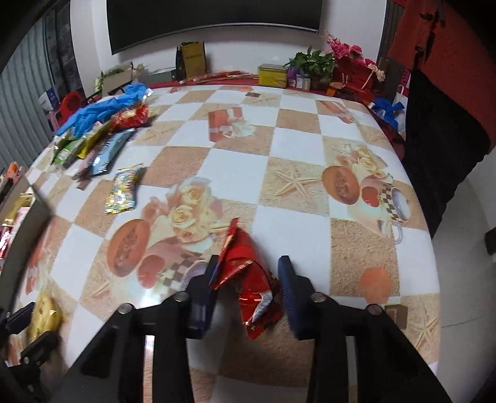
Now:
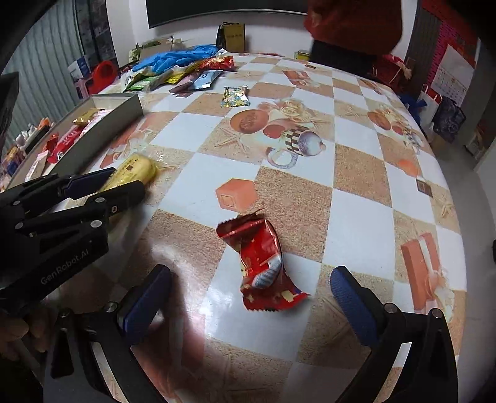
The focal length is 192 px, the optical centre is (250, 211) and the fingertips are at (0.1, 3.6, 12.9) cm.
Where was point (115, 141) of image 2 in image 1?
[31, 257]
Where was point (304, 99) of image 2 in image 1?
[214, 177]
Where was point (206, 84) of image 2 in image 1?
[103, 166]
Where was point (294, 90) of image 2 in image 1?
[207, 154]
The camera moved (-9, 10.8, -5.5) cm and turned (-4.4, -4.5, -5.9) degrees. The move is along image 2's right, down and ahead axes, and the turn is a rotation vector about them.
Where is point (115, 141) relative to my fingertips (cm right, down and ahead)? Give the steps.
Match in image 1: (31, 257)
Lens distortion: too large to triangulate
Estimated depth: about 18.5 cm
Right of the camera: about -16.9 cm
Down from the camera: about -8.8 cm
Offset = (right, down, depth) - fingertips = (-16.9, -8.8, 18.5) - (0.1, 3.6, 12.9) = (-17.0, -12.4, 5.6) cm
Between the fingers? no
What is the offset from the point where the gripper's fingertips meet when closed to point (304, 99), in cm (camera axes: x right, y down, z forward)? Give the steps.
Match in image 1: (214, 177)
Lens distortion: too large to triangulate
Estimated depth: about 22.8 cm
Right of the camera: about 7.6 cm
Down from the camera: about -15.7 cm
Offset = (right, down, depth) - fingertips = (7.6, -15.7, 22.8) - (0.1, 3.6, 12.9) = (7.5, -19.3, 9.9) cm
Between the fingers? no
